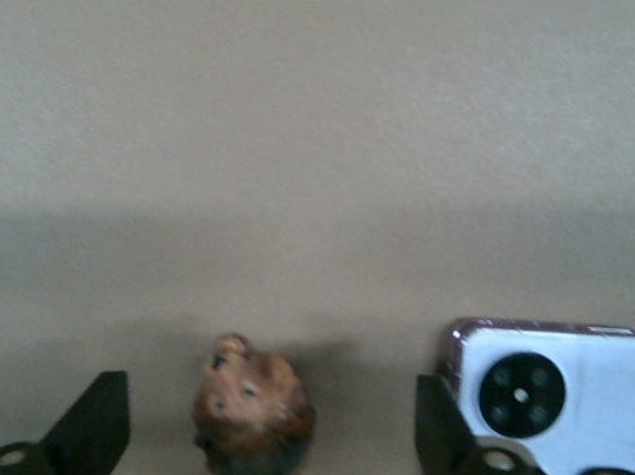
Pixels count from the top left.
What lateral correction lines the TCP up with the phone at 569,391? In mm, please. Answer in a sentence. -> I need to move sideways to line up with the phone at 569,391, and the move is 104 mm right.
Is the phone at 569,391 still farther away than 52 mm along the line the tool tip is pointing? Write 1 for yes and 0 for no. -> 0
